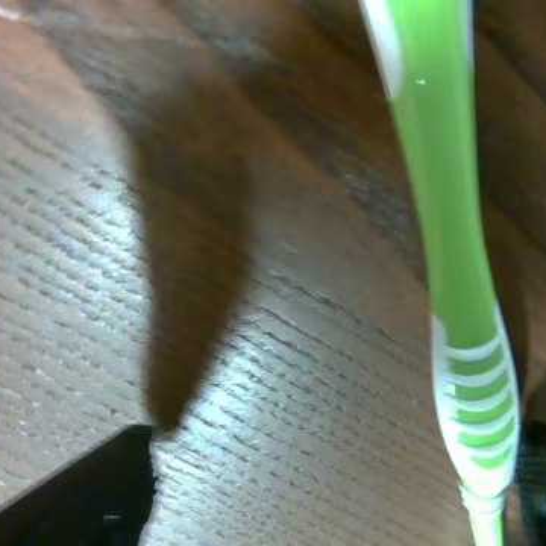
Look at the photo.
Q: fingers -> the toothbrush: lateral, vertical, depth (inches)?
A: It needs 0.5 inches right, 2.9 inches up and 0.1 inches back.
